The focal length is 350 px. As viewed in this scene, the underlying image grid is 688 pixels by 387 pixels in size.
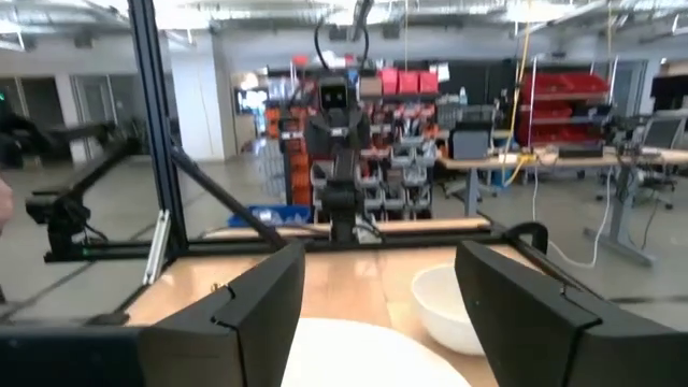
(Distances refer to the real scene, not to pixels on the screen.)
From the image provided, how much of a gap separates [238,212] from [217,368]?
68.7cm

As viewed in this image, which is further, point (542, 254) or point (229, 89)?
point (229, 89)

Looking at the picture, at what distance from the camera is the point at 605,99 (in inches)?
145.92

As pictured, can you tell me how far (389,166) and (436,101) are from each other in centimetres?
49.9

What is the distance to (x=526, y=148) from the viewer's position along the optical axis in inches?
97.50

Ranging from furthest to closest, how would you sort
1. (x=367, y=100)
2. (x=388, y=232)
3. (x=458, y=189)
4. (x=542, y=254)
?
(x=458, y=189), (x=367, y=100), (x=388, y=232), (x=542, y=254)

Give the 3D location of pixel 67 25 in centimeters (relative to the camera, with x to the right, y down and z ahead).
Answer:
(-345.0, -210.6, 425.0)

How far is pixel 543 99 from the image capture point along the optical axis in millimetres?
3712

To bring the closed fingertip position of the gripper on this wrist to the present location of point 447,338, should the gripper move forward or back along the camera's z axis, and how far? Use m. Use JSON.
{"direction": "forward", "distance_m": 0.290}

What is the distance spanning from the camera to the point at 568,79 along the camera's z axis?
369.1 cm

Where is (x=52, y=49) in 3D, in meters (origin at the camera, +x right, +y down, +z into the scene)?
(-3.670, -1.816, 4.289)

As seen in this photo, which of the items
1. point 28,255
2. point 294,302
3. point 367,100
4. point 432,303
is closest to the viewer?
point 294,302

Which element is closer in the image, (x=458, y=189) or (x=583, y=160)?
(x=583, y=160)

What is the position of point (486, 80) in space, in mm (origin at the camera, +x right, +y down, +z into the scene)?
(1697, -1385, 4151)

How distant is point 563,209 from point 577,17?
101.83 inches

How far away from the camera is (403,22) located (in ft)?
14.429

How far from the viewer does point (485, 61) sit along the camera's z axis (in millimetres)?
4129

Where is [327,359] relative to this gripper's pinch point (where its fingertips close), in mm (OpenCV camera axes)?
(-33, 182, 311)

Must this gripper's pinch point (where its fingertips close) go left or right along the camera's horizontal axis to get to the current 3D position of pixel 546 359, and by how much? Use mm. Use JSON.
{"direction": "right", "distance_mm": 28}

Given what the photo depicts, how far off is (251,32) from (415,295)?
4.983m

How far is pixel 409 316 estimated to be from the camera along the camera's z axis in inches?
19.85

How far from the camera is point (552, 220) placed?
3.212 metres

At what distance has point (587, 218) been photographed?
127.44 inches

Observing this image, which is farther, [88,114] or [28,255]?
[88,114]

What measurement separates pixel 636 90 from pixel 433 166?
158.81 inches

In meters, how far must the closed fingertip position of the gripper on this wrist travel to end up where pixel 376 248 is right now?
0.642

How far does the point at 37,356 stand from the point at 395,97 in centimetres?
219.0
